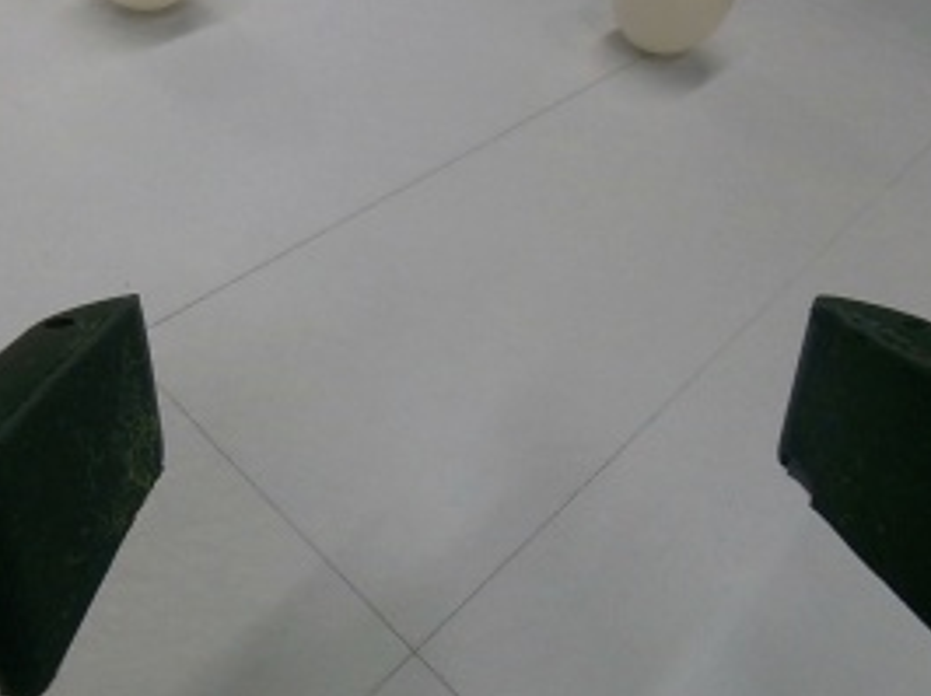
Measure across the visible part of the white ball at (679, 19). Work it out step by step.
True size ~ 3.4 cm
Edge pixels: (617, 19), (722, 19)
Size in the image = 722 - 617 = 105 px
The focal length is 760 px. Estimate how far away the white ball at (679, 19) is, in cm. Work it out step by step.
Distance = focal length * true size / size in the image = 760 * 3.4 / 105 = 24.6 cm
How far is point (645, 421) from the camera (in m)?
0.168
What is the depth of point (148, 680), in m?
0.123
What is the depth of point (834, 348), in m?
0.088
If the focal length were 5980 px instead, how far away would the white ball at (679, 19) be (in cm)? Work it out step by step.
Distance = focal length * true size / size in the image = 5980 * 3.4 / 105 = 193.6 cm
